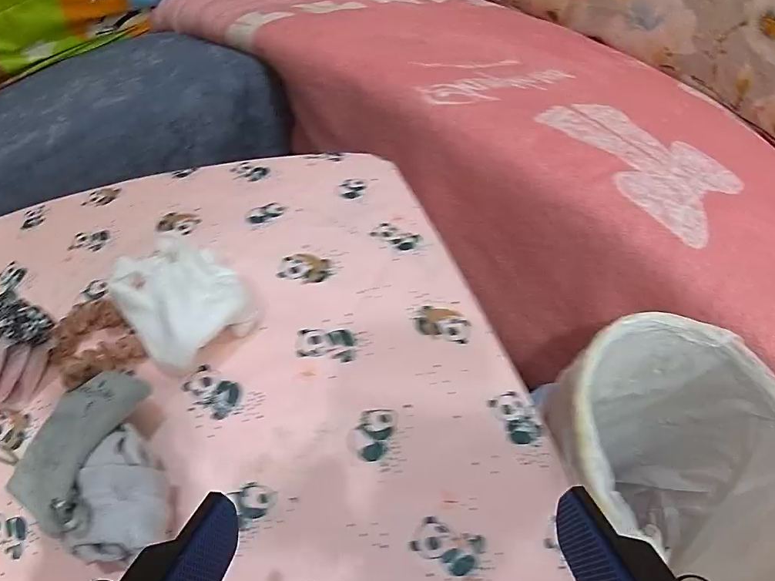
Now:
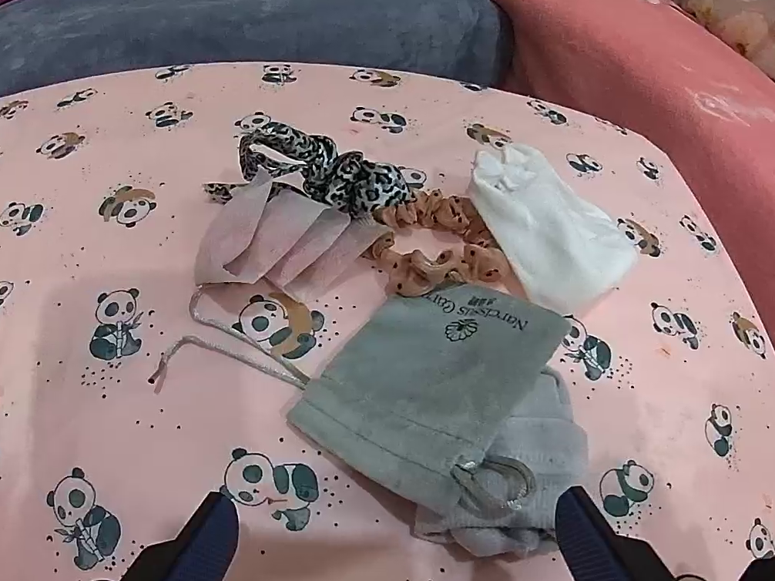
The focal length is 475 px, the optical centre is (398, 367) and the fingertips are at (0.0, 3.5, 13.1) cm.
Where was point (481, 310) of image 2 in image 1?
[100, 391]
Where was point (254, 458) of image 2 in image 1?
out of view
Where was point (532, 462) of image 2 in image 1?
[93, 498]
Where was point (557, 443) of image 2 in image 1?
[111, 482]
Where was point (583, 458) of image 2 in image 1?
[147, 489]
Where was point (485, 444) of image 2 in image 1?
[66, 488]
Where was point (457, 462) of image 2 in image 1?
[52, 504]
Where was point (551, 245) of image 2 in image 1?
[162, 320]
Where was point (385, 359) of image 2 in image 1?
[50, 439]
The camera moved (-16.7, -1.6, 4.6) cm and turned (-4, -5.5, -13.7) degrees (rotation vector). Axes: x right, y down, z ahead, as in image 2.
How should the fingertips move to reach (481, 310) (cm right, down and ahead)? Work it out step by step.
In image 1: (100, 391)
Lens distortion: too large to triangulate
Depth by eye: about 18.3 cm
Right of the camera = (x - centre x) * depth / focal length = (481 - 398) * 18.3 / 475 = 3.2 cm
Down from the camera = (y - centre y) * depth / focal length = (310 - 367) * 18.3 / 475 = -2.2 cm
Offset = (right, down, depth) - fingertips = (3.2, -2.2, 18.3) - (0.0, 3.5, 13.1) = (3.2, -5.7, 5.2) cm
Between the fingers? no
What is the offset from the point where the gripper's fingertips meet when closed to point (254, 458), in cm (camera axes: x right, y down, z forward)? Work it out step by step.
In image 1: out of view, so can't triangulate
Depth by eye: about 16.2 cm
Right of the camera: about -5.1 cm
Down from the camera: about 3.2 cm
Offset = (right, down, depth) - fingertips = (-5.1, 3.2, 16.2) - (0.0, 3.5, 13.1) = (-5.1, -0.3, 3.1) cm
Between the fingers? no
